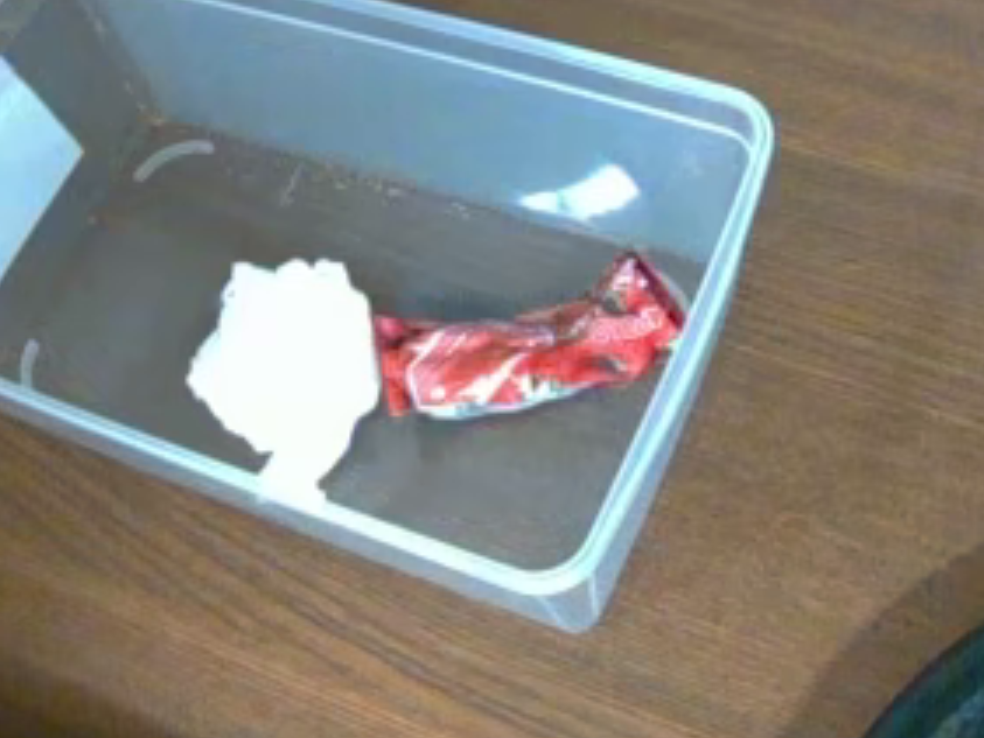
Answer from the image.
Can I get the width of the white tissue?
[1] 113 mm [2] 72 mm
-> [2] 72 mm
